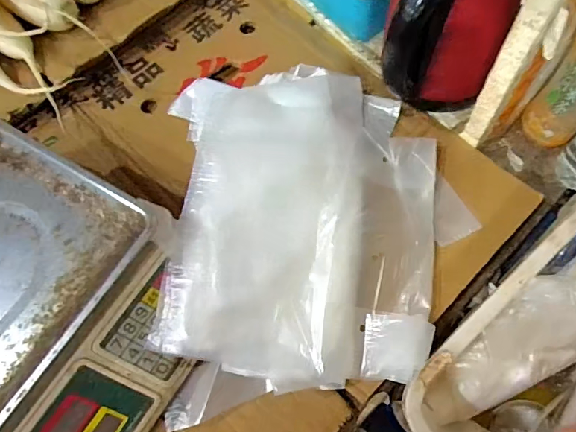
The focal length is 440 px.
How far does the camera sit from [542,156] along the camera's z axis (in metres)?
0.543

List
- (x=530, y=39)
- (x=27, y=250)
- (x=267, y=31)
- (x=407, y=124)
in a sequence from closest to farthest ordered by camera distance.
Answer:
1. (x=530, y=39)
2. (x=27, y=250)
3. (x=407, y=124)
4. (x=267, y=31)

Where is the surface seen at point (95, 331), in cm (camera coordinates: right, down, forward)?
(-16.5, 10.1, 39.8)

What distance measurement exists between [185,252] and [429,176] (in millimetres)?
285

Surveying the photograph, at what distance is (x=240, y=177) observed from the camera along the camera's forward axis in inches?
18.41

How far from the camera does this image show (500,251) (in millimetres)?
472

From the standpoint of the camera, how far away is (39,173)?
17.80 inches

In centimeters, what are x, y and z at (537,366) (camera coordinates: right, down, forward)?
(24.1, 14.5, 39.5)

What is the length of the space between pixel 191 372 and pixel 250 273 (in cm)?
11.7

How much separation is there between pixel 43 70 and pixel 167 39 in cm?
16.1

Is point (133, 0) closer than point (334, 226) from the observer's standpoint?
No

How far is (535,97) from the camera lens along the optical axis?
525 millimetres

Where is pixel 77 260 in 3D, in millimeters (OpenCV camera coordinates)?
(-184, 40, 410)

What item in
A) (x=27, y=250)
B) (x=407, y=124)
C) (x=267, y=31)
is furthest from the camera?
(x=267, y=31)

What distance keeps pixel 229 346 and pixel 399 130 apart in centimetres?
32.4

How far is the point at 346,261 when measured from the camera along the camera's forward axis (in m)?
0.456

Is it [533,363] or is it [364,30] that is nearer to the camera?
[533,363]

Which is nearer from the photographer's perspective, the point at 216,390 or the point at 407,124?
the point at 216,390

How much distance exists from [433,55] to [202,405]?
434 mm

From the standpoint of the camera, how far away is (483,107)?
1.543ft

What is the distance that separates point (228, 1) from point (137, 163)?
0.279m

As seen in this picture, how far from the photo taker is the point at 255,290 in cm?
44.0

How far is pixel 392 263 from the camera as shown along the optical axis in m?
0.462
